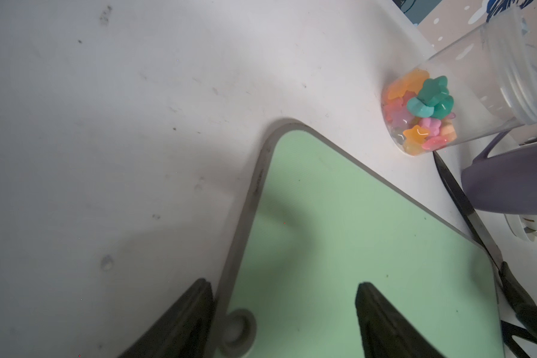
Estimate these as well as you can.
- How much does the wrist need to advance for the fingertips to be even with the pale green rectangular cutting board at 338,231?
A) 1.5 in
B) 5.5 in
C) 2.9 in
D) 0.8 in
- A) 1.5 in
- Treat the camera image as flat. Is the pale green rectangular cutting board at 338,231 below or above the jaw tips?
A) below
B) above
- B) above
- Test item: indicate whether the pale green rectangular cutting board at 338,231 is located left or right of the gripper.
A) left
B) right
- B) right
